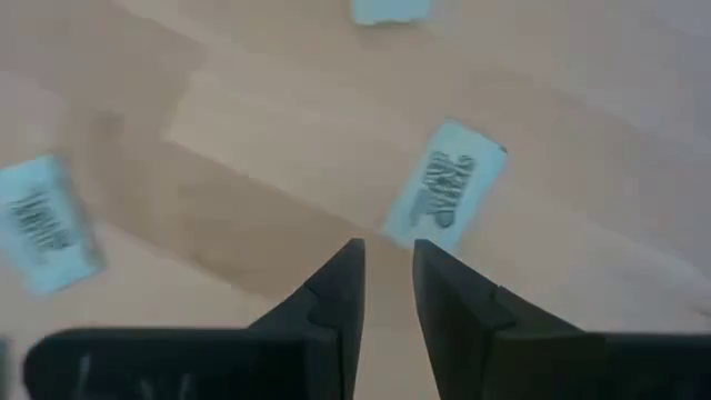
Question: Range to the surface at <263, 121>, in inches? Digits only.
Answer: 6

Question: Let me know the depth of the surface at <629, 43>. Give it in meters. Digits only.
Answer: 0.16

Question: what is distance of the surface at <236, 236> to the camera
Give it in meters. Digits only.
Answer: 0.16

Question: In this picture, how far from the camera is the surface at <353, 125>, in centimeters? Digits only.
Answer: 16

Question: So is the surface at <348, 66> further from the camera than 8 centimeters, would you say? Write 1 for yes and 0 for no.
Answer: 1

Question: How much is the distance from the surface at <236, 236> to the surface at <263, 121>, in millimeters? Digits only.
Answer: 54

